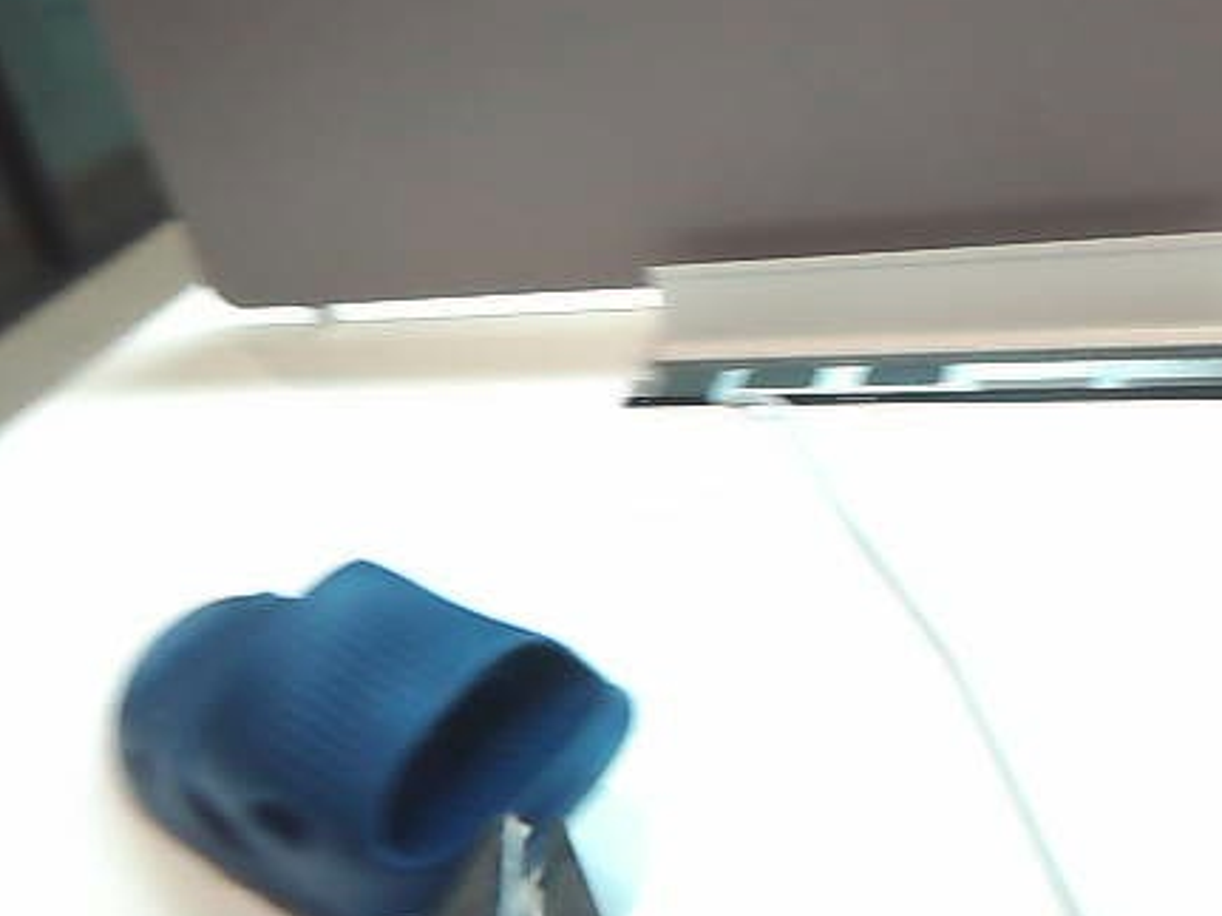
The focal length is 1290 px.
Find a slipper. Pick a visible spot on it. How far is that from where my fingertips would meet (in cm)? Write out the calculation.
Where the fingertips would meet: pixel (528, 838), depth: about 9.6 cm
Slipper: pixel (327, 738), depth: about 45.3 cm
Forward = object depth - fingertip depth = 45.3 - 9.6 = 35.7 cm
Right of the fingertips: about -10.3 cm
Down from the fingertips: about 10.4 cm
Straight-line distance = sqrt(forward^2 + right^2 + down^2) = sqrt(35.7^2 + (-10.3)^2 + 10.4^2) = 38.6 cm
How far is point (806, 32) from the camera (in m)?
0.79
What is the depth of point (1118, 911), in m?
0.45
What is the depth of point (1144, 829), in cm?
47.5
